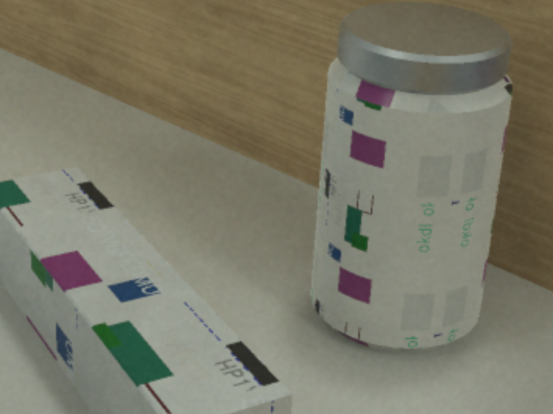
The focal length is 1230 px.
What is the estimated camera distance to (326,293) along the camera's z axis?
0.492 meters

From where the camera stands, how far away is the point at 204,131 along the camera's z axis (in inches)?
25.96

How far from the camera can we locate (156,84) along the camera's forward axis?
674 mm

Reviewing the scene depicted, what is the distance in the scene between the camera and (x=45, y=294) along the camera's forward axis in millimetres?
466

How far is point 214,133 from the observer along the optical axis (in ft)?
2.148

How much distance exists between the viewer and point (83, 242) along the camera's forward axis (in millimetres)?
478

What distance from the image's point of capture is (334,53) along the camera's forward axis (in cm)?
58.0

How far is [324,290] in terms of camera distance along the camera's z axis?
0.492 m

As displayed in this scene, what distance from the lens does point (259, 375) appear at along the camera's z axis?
40.7 cm
